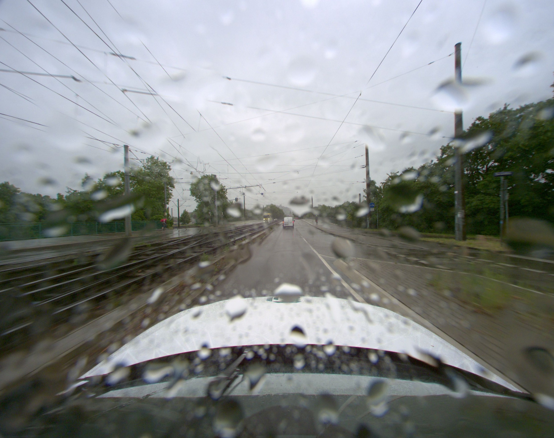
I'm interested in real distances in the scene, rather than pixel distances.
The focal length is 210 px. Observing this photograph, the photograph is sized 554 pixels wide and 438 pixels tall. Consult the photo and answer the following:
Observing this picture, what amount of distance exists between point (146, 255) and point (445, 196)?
23.3 meters

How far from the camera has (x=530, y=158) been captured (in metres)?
14.0

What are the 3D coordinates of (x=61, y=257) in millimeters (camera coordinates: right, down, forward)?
(-8754, 1557, 8264)

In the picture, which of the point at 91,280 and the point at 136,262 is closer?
the point at 91,280

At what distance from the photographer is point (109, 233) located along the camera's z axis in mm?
23526

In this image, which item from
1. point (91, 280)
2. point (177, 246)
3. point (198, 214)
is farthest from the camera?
point (198, 214)

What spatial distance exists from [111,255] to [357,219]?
25.0 m

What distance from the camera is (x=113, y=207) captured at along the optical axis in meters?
23.5

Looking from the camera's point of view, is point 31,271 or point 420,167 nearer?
point 31,271

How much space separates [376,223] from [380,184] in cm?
680

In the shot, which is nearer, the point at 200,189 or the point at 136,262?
the point at 136,262

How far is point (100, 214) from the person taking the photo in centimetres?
2376

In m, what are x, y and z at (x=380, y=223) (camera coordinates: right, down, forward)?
(11.62, 0.69, 24.29)

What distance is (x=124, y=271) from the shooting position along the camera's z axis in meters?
5.78

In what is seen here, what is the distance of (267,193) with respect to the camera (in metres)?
36.7

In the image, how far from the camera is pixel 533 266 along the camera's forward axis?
6360mm

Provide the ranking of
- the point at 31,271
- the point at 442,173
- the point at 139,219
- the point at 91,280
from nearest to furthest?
the point at 91,280
the point at 31,271
the point at 442,173
the point at 139,219

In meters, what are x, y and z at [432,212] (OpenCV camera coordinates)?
(13.83, -0.48, 18.98)

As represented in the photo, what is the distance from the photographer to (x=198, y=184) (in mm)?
56683

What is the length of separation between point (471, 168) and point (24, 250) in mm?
32381

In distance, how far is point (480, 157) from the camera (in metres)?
18.7

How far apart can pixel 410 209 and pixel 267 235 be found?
1414 cm

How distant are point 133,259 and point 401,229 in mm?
22667
